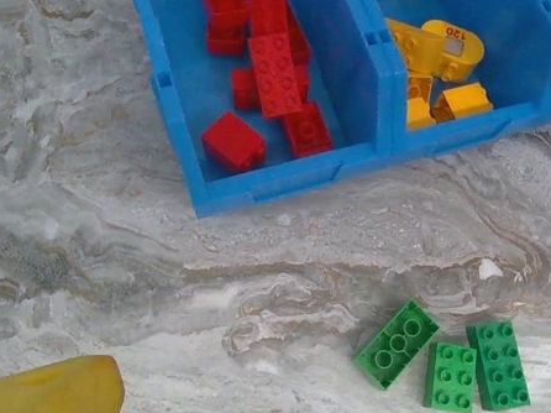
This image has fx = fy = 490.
Seen from the wrist camera, the blue tray at (366, 62) is offset from the fingertips by 0.9 cm to the right.
The gripper, to aim squarely at the blue tray at (366, 62), must move in the image up.
The remaining forward travel before the fingers are even with the blue tray at (366, 62) is 28.5 cm.
